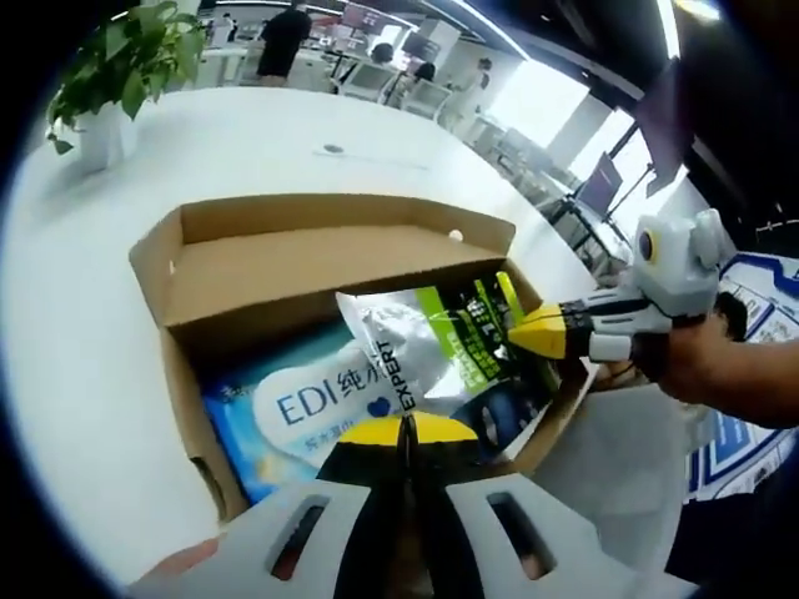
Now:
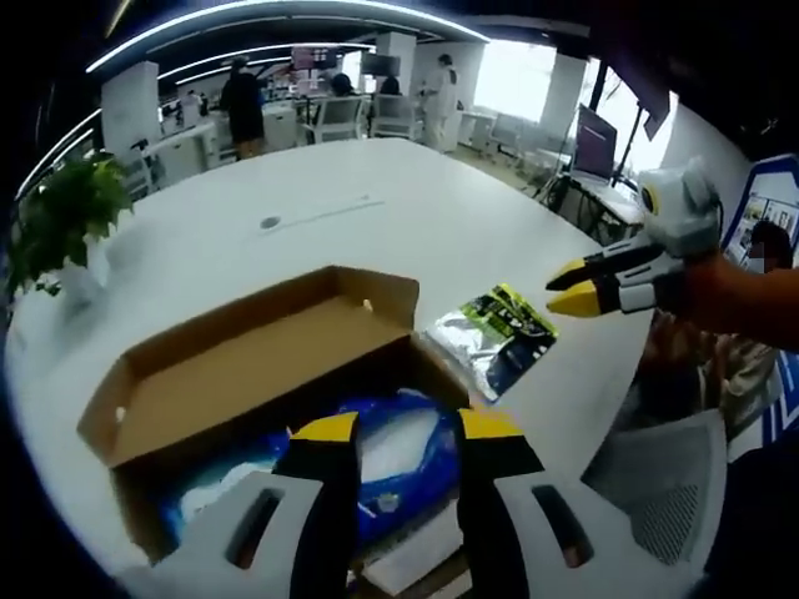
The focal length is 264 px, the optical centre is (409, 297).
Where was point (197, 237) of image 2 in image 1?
[253, 137]
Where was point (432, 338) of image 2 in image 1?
hidden
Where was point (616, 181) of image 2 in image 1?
[604, 221]
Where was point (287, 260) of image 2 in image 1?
[356, 184]
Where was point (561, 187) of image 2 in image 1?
[560, 209]
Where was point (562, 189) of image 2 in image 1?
[561, 211]
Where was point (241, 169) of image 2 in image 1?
[292, 95]
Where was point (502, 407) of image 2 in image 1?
hidden
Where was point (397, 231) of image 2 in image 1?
[444, 195]
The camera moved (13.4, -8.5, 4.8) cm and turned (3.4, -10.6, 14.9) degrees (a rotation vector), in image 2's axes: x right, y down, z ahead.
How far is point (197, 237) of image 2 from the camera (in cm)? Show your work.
Match in image 1: (253, 137)
Lens distortion: too large to triangulate
Estimated depth: about 39.2 cm
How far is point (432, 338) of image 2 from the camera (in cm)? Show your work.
Match in image 1: hidden, so can't triangulate
Estimated depth: about 30.2 cm
